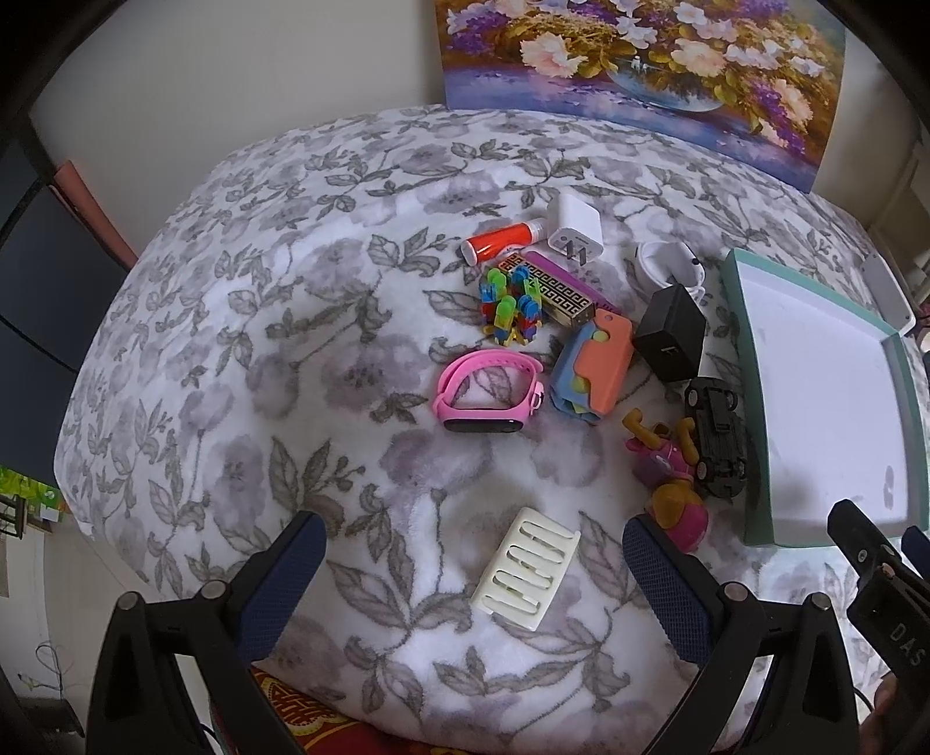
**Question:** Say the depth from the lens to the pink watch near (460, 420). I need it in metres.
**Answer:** 0.196 metres

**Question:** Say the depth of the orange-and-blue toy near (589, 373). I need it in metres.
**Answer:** 0.195 metres

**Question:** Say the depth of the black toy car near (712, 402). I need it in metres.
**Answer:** 0.175 metres

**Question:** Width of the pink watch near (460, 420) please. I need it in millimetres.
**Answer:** 62 millimetres

